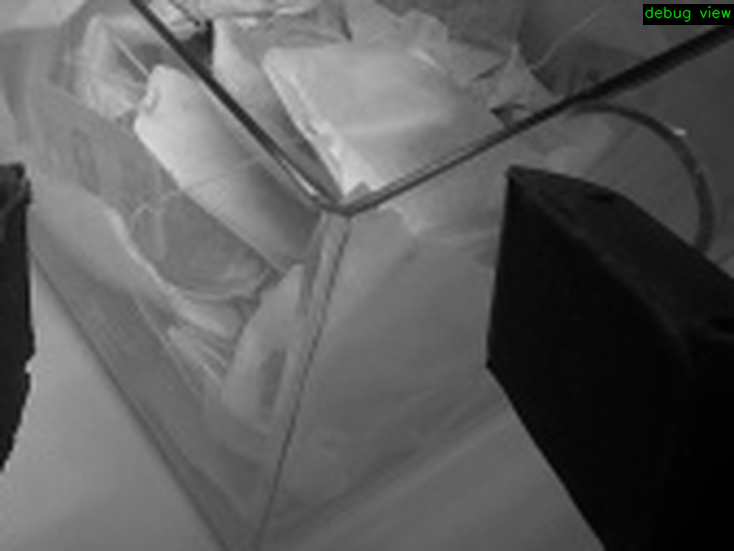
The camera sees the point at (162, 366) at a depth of 15.8 cm.
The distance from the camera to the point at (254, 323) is 11.8 cm.
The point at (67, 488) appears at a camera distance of 17.4 cm.
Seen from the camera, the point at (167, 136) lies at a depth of 11.6 cm.
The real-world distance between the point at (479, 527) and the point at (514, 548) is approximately 0.7 cm.
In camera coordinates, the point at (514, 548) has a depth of 18.6 cm.
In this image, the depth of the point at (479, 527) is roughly 18.7 cm.
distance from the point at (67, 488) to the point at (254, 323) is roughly 7.8 cm
